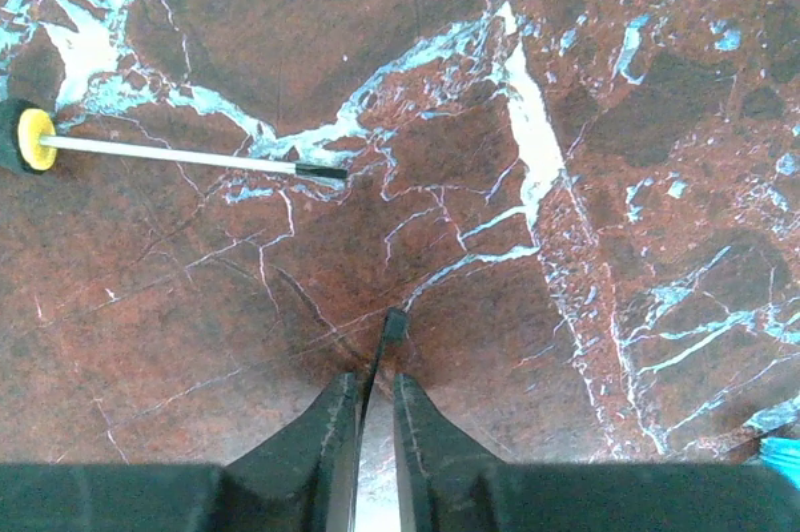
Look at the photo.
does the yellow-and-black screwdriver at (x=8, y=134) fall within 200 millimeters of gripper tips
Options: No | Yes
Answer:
Yes
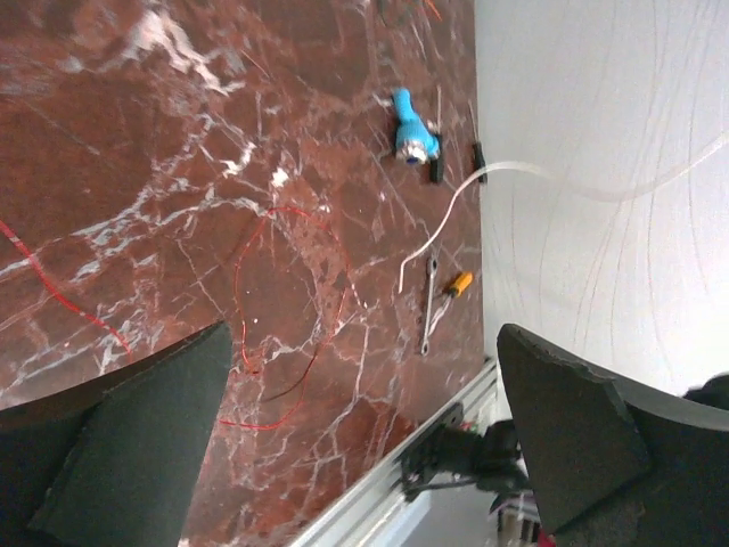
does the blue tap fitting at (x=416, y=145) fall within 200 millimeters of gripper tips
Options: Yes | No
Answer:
No
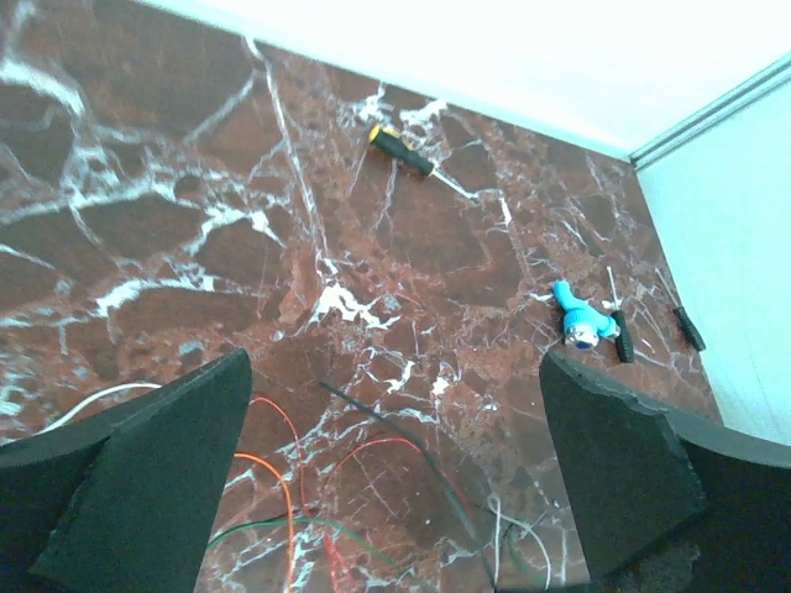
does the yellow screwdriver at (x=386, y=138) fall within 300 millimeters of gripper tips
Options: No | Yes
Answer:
No
